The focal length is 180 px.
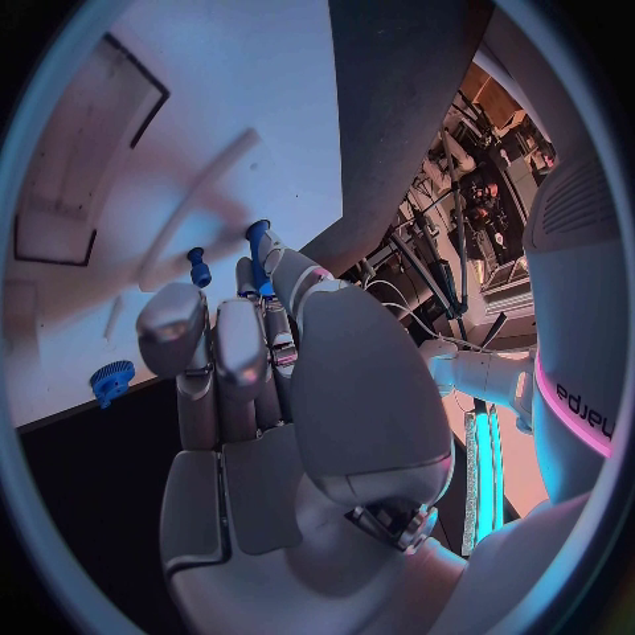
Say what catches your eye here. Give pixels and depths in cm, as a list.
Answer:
- blue peg (254,245): 12.1 cm

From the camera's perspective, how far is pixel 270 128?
72 mm

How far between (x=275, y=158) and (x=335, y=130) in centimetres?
4.5

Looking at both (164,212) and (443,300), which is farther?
(443,300)

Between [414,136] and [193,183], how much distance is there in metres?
0.22

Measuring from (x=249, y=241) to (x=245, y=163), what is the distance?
0.213ft

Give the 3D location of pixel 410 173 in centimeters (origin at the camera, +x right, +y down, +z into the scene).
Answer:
(15.8, -18.4, 22.2)

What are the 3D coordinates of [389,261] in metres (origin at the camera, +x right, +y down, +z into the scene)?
(0.638, -0.368, 1.345)

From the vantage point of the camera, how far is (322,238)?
252 mm

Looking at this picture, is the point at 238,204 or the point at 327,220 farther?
the point at 327,220

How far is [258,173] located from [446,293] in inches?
27.63

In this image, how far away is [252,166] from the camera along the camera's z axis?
8.2 centimetres

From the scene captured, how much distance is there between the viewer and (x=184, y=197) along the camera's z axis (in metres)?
0.07

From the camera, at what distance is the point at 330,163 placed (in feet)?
0.40

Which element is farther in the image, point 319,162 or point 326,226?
point 326,226

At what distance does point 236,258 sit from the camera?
0.15m

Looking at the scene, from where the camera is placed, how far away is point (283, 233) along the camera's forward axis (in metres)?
0.17

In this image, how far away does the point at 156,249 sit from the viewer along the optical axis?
0.262ft
